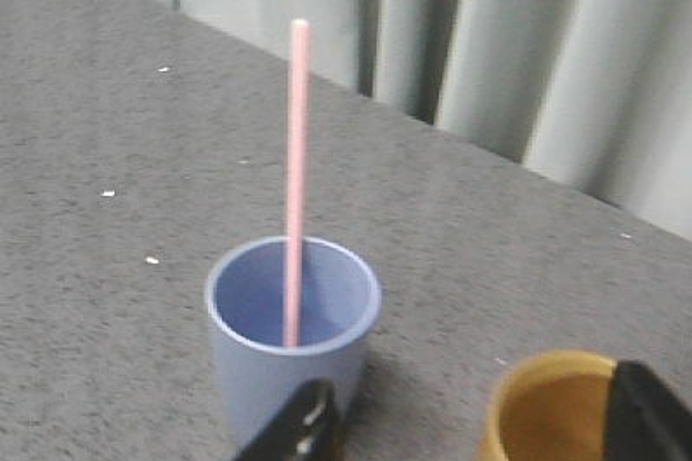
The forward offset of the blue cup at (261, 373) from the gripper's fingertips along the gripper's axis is 9 in.
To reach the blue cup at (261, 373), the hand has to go left.
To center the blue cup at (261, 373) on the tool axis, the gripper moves 4 in to the left and 5 in down.
